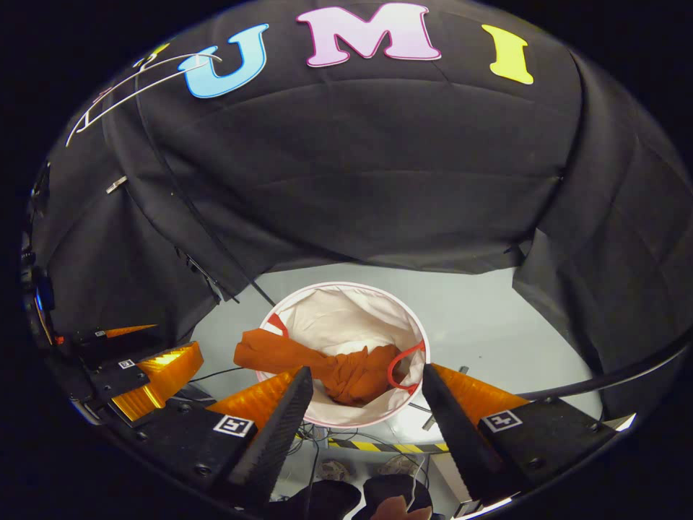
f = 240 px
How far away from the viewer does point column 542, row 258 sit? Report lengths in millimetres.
Somewhere near 789 mm.

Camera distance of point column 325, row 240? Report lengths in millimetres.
Depth: 931 mm.

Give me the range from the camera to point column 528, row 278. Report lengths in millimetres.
I'd estimate 879 mm.

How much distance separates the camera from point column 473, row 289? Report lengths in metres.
Around 0.971 m.

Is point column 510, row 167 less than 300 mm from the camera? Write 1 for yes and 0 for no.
0

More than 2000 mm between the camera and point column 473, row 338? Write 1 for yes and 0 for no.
0

